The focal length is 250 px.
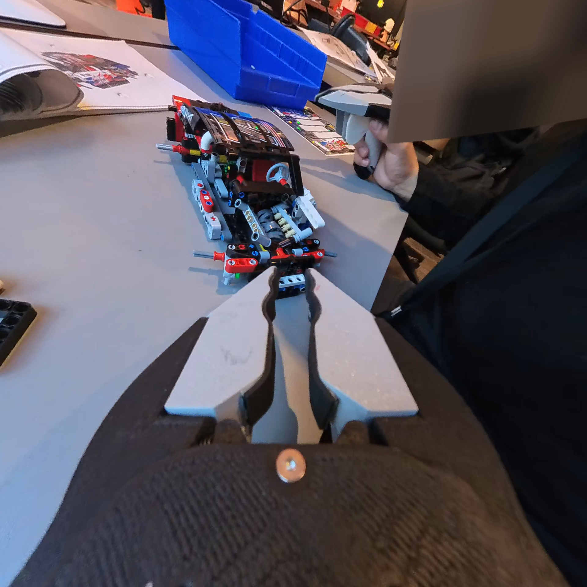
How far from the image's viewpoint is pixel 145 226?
0.205 metres

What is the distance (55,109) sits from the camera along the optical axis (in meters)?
0.249

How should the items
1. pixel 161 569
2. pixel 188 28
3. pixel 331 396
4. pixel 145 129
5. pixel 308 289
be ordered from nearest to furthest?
pixel 161 569 < pixel 331 396 < pixel 308 289 < pixel 145 129 < pixel 188 28

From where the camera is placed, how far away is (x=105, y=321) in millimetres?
150

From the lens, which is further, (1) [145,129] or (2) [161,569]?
(1) [145,129]

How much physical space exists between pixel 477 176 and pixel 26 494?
4.261ft

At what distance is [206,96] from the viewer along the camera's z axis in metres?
0.418

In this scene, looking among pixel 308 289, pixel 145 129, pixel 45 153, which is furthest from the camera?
pixel 145 129

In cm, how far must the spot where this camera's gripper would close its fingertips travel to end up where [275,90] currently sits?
50.0

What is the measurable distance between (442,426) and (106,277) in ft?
0.657

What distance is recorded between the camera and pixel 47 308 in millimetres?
144

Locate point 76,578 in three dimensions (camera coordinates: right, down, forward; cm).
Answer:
(-3.3, 4.3, 3.7)

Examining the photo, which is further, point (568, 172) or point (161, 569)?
point (568, 172)

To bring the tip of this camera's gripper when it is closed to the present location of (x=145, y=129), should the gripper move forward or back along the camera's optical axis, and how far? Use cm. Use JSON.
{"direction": "forward", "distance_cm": 14.1}

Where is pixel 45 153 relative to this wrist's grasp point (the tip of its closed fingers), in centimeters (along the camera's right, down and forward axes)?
(-21.6, -10.7, 6.3)

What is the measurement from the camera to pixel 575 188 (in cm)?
16.5

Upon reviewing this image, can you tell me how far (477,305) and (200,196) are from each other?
25.9 cm

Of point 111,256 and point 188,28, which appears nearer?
point 111,256

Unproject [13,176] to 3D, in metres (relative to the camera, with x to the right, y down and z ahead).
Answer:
(-0.215, -0.090, 0.190)

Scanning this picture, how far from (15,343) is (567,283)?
0.315 meters

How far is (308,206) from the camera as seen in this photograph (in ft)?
0.727

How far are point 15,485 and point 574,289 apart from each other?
0.298 m

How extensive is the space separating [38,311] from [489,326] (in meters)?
0.306

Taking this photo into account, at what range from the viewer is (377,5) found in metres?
4.083

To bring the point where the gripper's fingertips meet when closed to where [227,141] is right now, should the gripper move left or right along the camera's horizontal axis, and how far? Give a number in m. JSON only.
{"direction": "left", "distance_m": 0.055}

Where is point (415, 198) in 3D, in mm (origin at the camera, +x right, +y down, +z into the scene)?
(196, -154, 397)

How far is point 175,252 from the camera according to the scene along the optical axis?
19.9 cm
